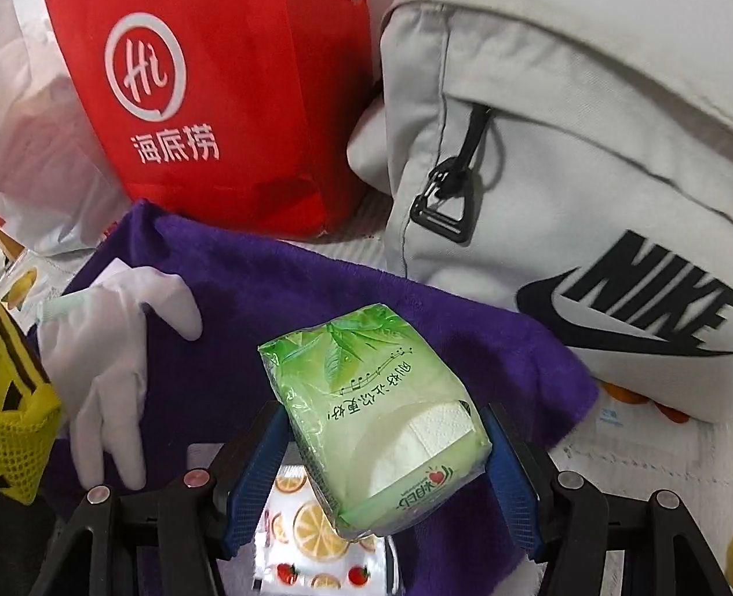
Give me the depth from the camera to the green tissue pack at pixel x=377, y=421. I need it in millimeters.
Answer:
98 mm
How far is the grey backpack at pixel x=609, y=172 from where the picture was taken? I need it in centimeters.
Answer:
11.2 cm
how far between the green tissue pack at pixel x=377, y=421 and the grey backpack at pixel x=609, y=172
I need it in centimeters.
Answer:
12.8 cm
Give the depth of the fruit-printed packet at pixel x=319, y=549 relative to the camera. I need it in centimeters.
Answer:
12.7 cm
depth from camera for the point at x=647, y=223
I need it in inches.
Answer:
4.4 in
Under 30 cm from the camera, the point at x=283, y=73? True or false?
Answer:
true
